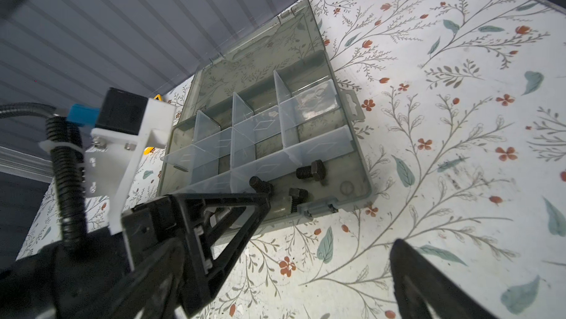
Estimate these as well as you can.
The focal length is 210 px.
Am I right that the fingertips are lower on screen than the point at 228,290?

No.

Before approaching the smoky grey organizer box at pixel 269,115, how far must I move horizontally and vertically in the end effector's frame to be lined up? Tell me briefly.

Move 2.0 cm to the left and 2.2 cm down.

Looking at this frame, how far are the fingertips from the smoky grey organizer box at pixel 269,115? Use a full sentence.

The straight-line distance between the gripper tips and the smoky grey organizer box at pixel 269,115 is 20.1 cm.

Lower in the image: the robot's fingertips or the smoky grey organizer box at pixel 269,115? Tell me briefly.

In the image, the robot's fingertips appear lower than the smoky grey organizer box at pixel 269,115.

